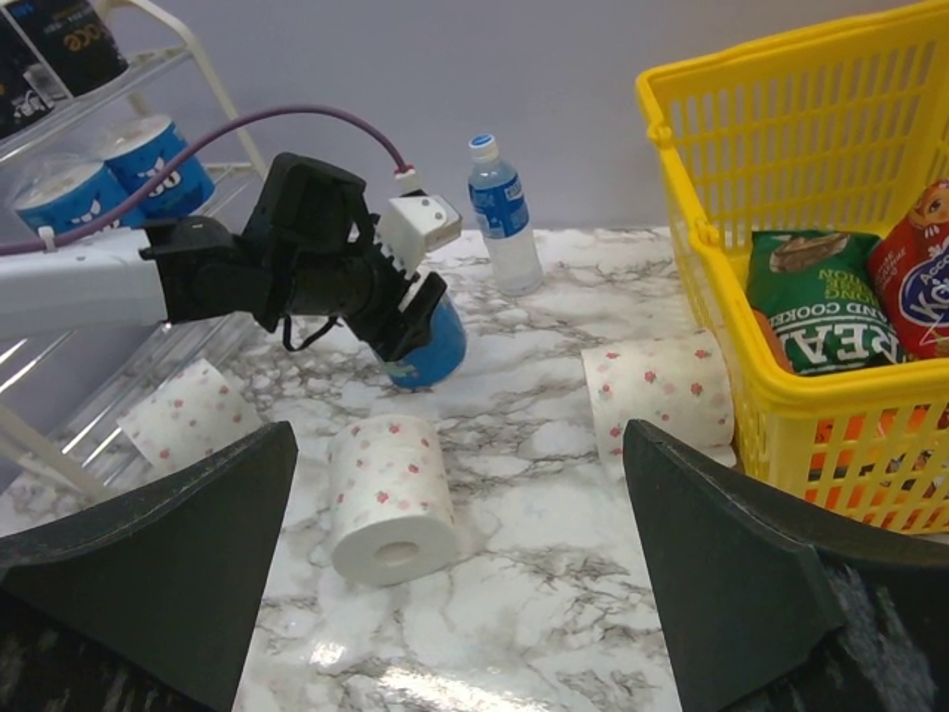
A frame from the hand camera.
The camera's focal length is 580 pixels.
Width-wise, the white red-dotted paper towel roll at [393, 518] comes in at 102 mm.
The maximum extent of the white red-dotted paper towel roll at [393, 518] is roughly 152 mm.
